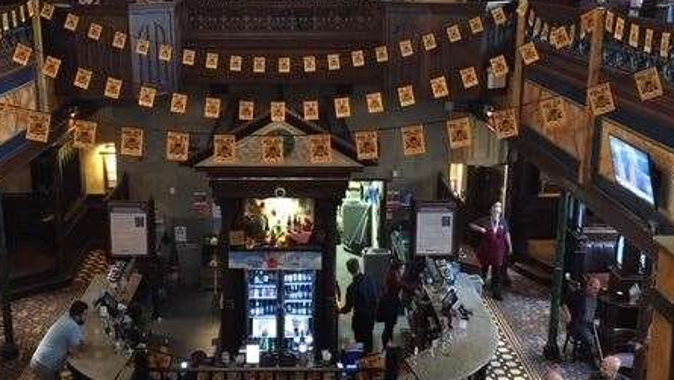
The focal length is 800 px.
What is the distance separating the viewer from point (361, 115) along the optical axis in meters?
15.9

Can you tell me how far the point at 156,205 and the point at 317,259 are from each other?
20.9 ft

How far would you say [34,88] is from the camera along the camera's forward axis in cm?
1155

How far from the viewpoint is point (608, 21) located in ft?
28.9

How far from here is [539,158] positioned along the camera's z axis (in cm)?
1117

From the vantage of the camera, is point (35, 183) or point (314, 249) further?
point (35, 183)

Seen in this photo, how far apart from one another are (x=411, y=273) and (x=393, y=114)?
466 cm

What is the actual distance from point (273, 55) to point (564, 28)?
4.94 meters

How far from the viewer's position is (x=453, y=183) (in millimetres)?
16636

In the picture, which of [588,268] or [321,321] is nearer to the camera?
[321,321]

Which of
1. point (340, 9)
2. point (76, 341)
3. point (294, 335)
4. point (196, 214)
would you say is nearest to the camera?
point (76, 341)

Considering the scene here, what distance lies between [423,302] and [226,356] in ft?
9.51

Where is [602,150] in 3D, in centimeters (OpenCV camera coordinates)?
(302, -45, 936)

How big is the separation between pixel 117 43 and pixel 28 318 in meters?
4.63

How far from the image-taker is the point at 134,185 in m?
15.9

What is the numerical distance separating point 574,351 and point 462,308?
7.73 ft

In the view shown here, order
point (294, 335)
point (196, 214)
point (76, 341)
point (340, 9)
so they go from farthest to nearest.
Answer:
point (196, 214)
point (340, 9)
point (294, 335)
point (76, 341)

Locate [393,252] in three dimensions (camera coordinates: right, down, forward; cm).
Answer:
(98, 110, 1432)

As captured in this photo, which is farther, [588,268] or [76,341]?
[588,268]

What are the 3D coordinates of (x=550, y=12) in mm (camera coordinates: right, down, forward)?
(2770, -2305, 10559)

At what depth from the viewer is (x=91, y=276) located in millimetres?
14477

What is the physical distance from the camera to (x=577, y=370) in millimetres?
11288

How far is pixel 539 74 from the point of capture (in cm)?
1127
